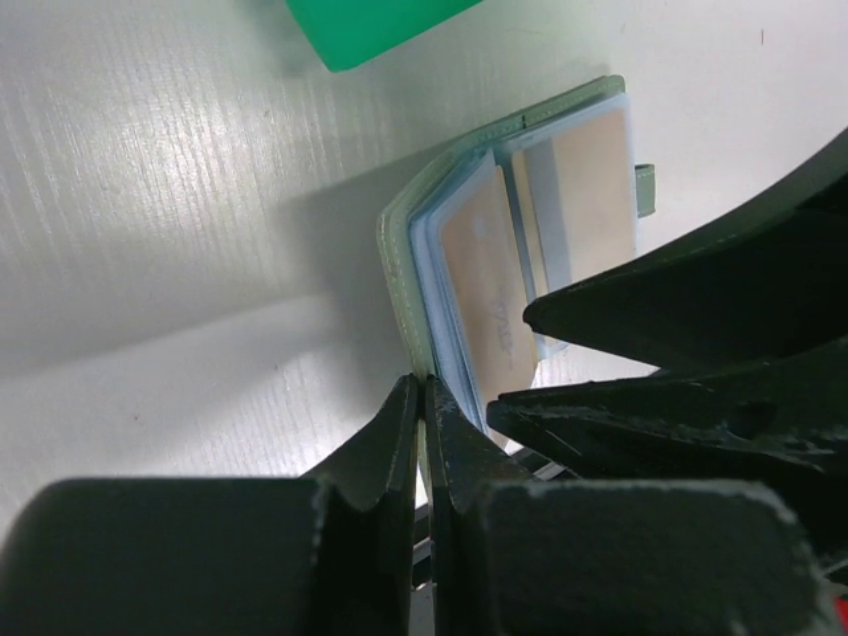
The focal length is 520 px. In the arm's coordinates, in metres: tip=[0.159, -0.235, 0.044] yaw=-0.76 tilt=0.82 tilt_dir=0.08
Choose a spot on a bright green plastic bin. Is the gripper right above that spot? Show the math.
Bright green plastic bin: pixel (349, 32)
Going straight down, the gripper lands at: (361, 349)
Gap right in the picture: about -0.019 m
Gap up in the picture: about 0.088 m
Picture right, in the arm's axes = (cos(yaw), sin(yaw)) = (cos(-0.76), sin(-0.76)) = (0.725, -0.689)
Picture up, in the arm's axes = (-sin(yaw), cos(yaw)) = (0.689, 0.725)
Move = gap right * picture right + gap up * picture up = -0.019 * (0.725, -0.689) + 0.088 * (0.689, 0.725) = (0.047, 0.077) m
Goal = tip + move = (0.159, -0.235) + (0.047, 0.077) = (0.206, -0.158) m
Distance to move = sqrt(0.047^2 + 0.077^2) = 0.090 m
Lined up (within 0.02 m)? 0.090 >= 0.02, so no
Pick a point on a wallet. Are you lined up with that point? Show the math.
Wallet: pixel (528, 208)
Going straight down, the gripper lands at: (361, 349)
Gap right in the picture: about 0.068 m
Gap up in the picture: about 0.044 m
Picture right, in the arm's axes = (cos(yaw), sin(yaw)) = (cos(-0.76), sin(-0.76)) = (0.725, -0.689)
Picture up, in the arm's axes = (-sin(yaw), cos(yaw)) = (0.689, 0.725)
Move = gap right * picture right + gap up * picture up = 0.068 * (0.725, -0.689) + 0.044 * (0.689, 0.725) = (0.080, -0.015) m
Goal = tip + move = (0.159, -0.235) + (0.080, -0.015) = (0.239, -0.250) m
Distance to move = sqrt(0.080^2 + (-0.015)^2) = 0.081 m
Lined up (within 0.02 m)? 0.081 >= 0.02, so no
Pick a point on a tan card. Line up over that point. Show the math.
Tan card: pixel (478, 237)
Going straight down, the gripper lands at: (361, 349)
Gap right in the picture: about 0.030 m
Gap up in the picture: about 0.038 m
Picture right, in the arm's axes = (cos(yaw), sin(yaw)) = (cos(-0.76), sin(-0.76)) = (0.725, -0.689)
Picture up, in the arm's axes = (-sin(yaw), cos(yaw)) = (0.689, 0.725)
Move = gap right * picture right + gap up * picture up = 0.030 * (0.725, -0.689) + 0.038 * (0.689, 0.725) = (0.048, 0.007) m
Goal = tip + move = (0.159, -0.235) + (0.048, 0.007) = (0.207, -0.228) m
Distance to move = sqrt(0.048^2 + 0.007^2) = 0.049 m
Lined up before moving (within 0.02 m)? 0.049 >= 0.02, so no
